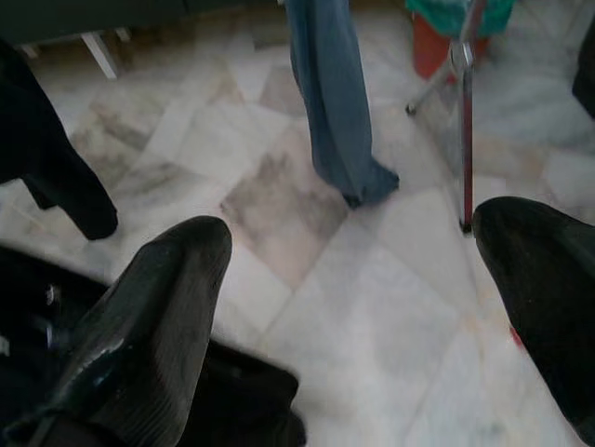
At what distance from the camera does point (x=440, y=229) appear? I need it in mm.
814 mm

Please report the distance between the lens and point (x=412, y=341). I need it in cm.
70.6 cm

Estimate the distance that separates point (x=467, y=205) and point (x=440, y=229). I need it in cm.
8.1 cm

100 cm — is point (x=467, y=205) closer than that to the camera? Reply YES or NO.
YES

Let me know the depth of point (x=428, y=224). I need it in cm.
82.3 cm

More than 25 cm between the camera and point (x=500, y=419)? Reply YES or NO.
YES

